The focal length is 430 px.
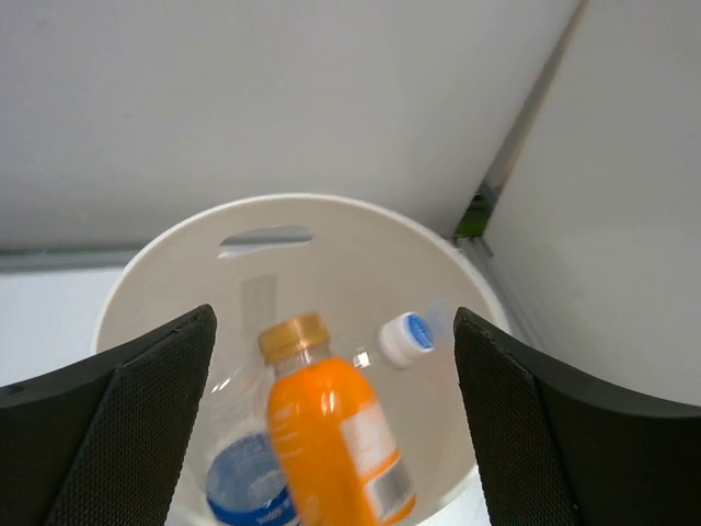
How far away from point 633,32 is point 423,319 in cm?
35.1

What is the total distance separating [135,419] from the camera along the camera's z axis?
0.314 ft

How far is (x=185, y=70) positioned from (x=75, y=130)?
0.142m

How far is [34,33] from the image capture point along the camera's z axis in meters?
0.383

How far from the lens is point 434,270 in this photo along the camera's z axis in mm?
259

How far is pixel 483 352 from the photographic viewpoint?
115 millimetres

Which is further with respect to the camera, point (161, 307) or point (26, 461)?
point (161, 307)

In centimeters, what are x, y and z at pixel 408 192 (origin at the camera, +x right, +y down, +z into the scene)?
(8.3, -11.3, 62.7)

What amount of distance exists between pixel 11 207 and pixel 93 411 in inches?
22.72

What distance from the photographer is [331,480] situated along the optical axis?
0.203 meters

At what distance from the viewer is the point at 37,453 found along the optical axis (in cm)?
6.6

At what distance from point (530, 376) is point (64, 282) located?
21.54 inches

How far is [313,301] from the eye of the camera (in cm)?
30.8

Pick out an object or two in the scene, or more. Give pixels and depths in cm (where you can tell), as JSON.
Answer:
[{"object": "clear blue-label bottle", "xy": [246, 493]}, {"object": "orange bottle", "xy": [329, 438], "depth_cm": 21.0}, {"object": "bin", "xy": [362, 258], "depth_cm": 28.2}]

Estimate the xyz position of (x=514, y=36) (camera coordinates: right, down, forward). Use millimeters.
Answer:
(181, -258, 470)

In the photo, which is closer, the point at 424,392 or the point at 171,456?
the point at 171,456

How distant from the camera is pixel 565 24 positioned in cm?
46.9

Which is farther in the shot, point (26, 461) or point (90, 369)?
point (90, 369)
